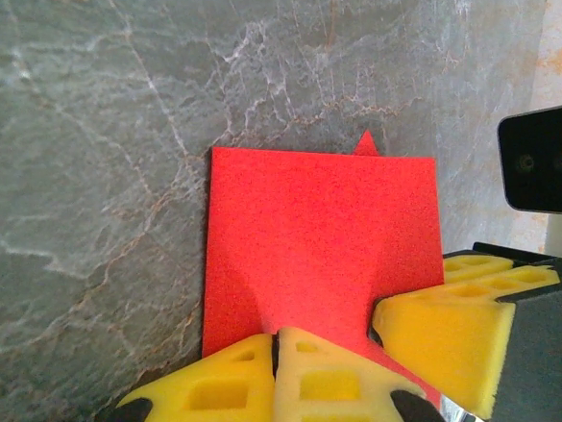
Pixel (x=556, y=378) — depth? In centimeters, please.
11.1 centimeters.
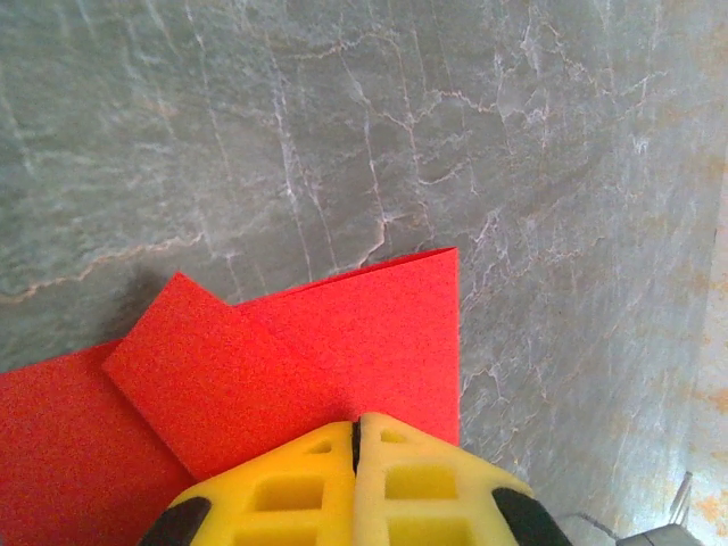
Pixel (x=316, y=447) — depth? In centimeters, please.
7.8 centimeters.
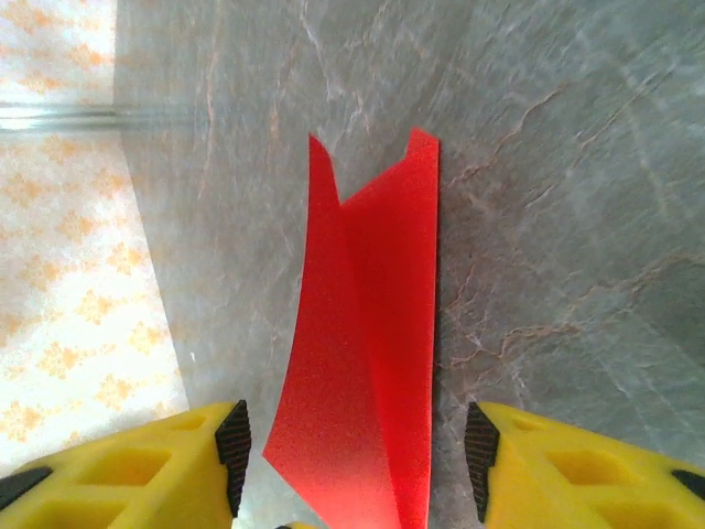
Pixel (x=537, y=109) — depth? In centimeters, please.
11.7 centimeters.
